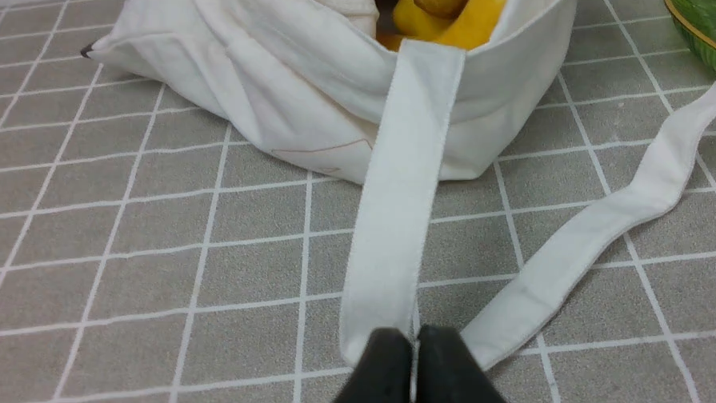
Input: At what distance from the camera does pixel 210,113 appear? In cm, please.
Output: 39.1
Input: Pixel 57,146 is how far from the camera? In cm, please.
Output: 38.7
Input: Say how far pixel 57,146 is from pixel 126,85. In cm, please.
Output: 5.9
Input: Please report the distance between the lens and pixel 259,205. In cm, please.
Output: 33.3
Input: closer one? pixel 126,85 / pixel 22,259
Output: pixel 22,259
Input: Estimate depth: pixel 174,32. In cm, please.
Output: 35.8
